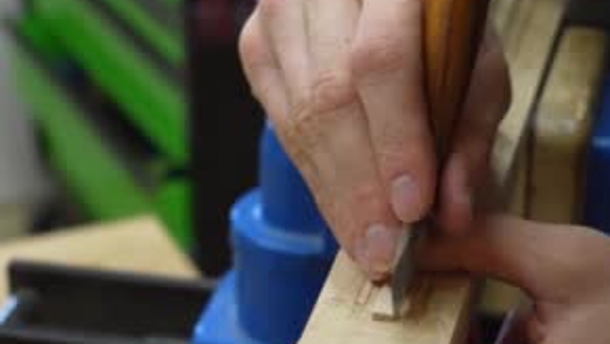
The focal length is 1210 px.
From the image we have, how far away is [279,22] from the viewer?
605 mm

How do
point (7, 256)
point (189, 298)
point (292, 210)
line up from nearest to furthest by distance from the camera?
point (292, 210), point (189, 298), point (7, 256)

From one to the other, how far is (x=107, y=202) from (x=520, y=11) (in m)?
1.18

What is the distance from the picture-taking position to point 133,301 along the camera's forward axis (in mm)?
735

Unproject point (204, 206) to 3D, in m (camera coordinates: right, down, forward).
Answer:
(-0.13, 0.04, 1.57)

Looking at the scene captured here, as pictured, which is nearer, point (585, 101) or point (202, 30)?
point (585, 101)

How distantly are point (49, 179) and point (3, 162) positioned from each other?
0.33 ft

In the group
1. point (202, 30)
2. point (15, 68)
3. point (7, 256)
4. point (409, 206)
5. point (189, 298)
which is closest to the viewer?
point (409, 206)

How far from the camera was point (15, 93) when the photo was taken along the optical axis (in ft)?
6.97

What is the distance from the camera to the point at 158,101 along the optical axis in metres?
1.59

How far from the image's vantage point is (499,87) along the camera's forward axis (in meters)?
0.58

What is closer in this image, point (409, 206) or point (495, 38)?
point (409, 206)

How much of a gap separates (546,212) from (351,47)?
16 cm

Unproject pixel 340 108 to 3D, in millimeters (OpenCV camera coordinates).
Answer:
(16, -29, 552)

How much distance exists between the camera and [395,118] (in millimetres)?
518

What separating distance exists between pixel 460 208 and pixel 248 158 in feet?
3.40

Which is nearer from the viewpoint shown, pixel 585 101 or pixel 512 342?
pixel 512 342

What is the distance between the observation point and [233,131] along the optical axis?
1508mm

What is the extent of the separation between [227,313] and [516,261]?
8.1 inches

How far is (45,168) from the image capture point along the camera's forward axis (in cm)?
223

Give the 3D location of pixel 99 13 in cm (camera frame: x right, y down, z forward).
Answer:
(-29, -23, 173)

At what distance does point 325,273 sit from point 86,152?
1283 millimetres

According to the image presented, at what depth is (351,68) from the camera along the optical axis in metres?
0.54
